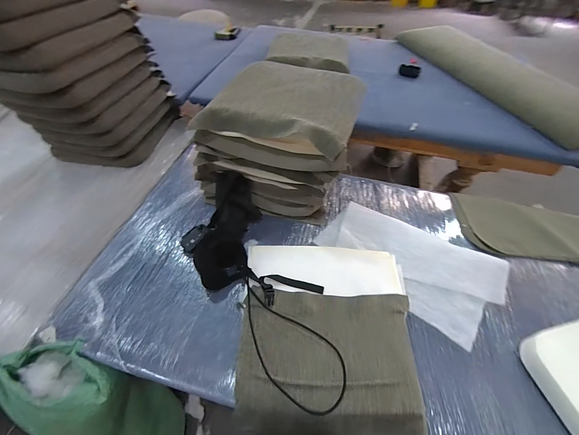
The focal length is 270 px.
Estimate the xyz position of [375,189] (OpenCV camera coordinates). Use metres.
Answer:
(0.349, -0.113, 1.108)

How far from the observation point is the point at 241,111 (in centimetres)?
76.7

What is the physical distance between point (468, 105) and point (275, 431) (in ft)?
4.774

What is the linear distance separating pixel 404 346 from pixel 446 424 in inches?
7.25

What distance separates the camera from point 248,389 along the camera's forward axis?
0.630 meters

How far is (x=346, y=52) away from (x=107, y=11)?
1184 millimetres

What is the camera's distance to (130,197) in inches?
43.70

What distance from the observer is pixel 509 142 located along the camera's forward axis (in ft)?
3.769

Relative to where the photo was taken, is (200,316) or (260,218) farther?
(260,218)

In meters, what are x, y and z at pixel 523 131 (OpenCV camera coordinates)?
(0.957, -0.351, 1.117)

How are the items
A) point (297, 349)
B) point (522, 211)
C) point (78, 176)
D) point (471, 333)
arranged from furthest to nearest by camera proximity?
1. point (78, 176)
2. point (522, 211)
3. point (471, 333)
4. point (297, 349)

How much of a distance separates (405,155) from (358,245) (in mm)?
1480

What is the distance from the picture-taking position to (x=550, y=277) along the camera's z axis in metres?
0.880

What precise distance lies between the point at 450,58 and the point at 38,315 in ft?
7.054

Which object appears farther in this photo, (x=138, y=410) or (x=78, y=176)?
(x=78, y=176)

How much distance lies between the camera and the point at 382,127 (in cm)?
123.5

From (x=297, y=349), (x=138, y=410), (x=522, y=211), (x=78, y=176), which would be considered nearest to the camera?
(x=297, y=349)

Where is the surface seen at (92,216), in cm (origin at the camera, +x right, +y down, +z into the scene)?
(-74.6, -0.3, 103.0)

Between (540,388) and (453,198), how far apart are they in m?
0.638

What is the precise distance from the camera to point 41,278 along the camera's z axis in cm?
86.6

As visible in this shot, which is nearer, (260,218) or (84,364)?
(84,364)

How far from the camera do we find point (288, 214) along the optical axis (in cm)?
100.6

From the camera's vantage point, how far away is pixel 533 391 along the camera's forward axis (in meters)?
0.682
